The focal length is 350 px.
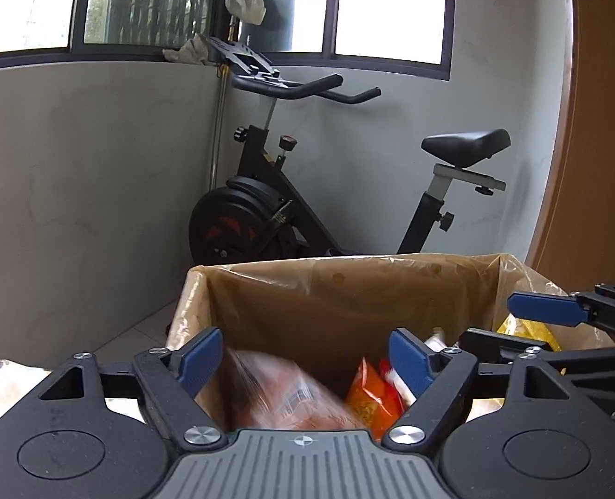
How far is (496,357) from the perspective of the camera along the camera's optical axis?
0.511 feet

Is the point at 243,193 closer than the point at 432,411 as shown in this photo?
No

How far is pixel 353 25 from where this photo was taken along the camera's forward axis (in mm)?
1207

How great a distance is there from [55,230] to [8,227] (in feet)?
0.560

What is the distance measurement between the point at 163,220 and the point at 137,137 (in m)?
0.357

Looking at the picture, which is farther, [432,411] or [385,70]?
[385,70]

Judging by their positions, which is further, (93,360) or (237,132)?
(237,132)

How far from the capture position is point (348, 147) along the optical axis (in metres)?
1.243

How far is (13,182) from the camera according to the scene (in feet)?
2.272

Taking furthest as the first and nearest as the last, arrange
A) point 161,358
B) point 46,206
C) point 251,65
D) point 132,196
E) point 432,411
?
point 132,196 → point 251,65 → point 46,206 → point 161,358 → point 432,411

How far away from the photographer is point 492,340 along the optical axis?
0.160 m

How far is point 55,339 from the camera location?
92.5 centimetres

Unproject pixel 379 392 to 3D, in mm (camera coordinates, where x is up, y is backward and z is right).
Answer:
(-114, -258, 57)

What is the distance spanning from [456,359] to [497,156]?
1.126 metres

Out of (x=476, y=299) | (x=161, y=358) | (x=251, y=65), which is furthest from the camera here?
(x=251, y=65)

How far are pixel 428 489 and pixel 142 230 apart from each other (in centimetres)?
133.1

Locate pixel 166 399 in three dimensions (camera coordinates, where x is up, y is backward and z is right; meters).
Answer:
(-0.035, -0.072, -0.033)

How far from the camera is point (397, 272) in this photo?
292 millimetres

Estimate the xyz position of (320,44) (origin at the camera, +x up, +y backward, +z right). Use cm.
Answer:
(86.8, -129.6, 5.4)

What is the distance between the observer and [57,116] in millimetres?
763

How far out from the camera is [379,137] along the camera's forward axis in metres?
1.175

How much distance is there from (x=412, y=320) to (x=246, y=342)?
152mm

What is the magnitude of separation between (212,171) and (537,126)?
4.114 feet
